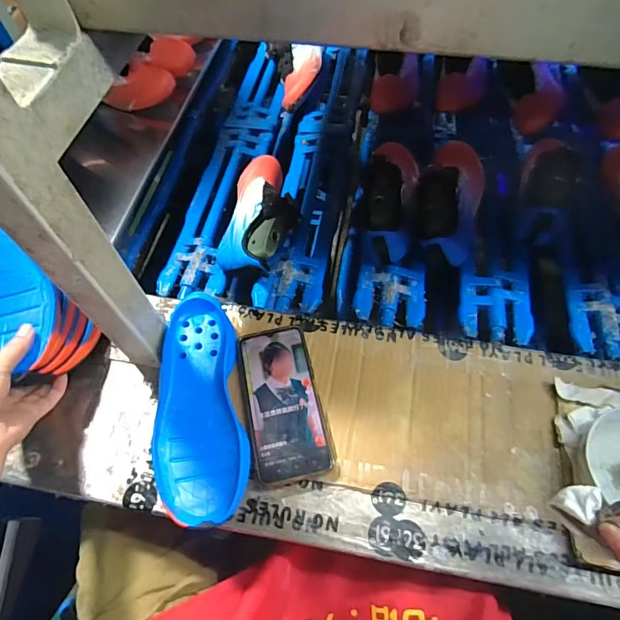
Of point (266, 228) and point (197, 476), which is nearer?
point (197, 476)

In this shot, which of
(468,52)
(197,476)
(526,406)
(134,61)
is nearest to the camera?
(468,52)

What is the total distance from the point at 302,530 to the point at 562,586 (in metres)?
0.236

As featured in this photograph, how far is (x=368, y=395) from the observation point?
452mm

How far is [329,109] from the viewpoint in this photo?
760 millimetres

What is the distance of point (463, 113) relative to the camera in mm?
730

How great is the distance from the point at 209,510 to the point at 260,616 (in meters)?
0.148

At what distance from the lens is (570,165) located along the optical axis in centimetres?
54.0

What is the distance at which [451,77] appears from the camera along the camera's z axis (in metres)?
0.760

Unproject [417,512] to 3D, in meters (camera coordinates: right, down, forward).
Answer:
(0.103, 0.195, 0.398)

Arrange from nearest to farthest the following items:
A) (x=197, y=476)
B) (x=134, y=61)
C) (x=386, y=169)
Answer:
(x=197, y=476)
(x=386, y=169)
(x=134, y=61)

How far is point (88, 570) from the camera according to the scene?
0.460 m

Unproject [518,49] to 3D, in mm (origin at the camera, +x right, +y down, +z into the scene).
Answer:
(123, -154, 244)

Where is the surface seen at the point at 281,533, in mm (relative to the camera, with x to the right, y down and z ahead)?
(-27, 212, 392)

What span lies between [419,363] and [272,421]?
176 millimetres

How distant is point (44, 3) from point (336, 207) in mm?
438

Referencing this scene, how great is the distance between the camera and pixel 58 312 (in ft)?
1.398

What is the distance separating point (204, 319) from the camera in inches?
18.48

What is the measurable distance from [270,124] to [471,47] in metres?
0.573

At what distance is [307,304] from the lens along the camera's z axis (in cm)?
55.9

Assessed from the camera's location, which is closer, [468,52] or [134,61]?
[468,52]

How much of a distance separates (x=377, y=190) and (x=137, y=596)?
0.540 m

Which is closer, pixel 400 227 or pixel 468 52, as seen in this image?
pixel 468 52
